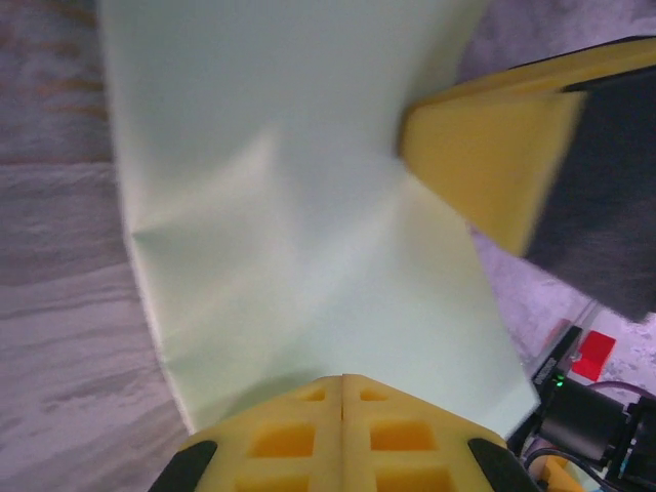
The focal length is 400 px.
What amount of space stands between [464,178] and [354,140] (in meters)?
0.027

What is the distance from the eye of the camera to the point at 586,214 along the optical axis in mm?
80

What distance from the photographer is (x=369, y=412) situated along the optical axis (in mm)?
72

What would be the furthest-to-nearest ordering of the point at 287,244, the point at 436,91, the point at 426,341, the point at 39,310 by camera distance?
1. the point at 426,341
2. the point at 436,91
3. the point at 287,244
4. the point at 39,310

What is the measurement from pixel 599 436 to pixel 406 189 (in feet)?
1.117

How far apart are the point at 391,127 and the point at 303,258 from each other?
0.040 meters

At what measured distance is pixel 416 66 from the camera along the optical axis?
101mm

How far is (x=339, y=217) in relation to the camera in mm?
98

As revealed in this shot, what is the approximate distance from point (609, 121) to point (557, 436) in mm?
366

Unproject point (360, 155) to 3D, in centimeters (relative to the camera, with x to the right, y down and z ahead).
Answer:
(0.7, -2.2, 9.6)

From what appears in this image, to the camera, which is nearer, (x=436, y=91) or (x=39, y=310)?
(x=39, y=310)

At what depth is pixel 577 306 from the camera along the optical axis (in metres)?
0.417

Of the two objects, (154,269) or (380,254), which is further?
(380,254)

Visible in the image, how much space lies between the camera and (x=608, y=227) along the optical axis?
0.261 ft

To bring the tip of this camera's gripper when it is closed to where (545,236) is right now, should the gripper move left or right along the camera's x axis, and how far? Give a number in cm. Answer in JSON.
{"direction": "right", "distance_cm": 4.4}

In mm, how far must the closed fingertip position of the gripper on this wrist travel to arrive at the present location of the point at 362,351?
33

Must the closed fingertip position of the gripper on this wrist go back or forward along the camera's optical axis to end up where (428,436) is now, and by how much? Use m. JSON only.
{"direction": "back", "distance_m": 0.026}

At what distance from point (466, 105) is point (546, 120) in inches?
0.72

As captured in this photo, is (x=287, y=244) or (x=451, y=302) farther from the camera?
(x=451, y=302)

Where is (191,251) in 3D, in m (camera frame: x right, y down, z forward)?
(-0.025, 0.001, 0.072)

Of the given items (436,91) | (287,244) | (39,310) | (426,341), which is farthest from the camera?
(426,341)

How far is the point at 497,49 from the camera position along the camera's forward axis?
0.418ft

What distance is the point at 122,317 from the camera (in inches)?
2.63

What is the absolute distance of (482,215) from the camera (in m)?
0.090

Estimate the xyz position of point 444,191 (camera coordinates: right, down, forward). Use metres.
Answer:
(0.027, -0.013, 0.097)

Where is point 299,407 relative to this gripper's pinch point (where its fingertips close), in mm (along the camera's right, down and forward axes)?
(-7, -5, -19)
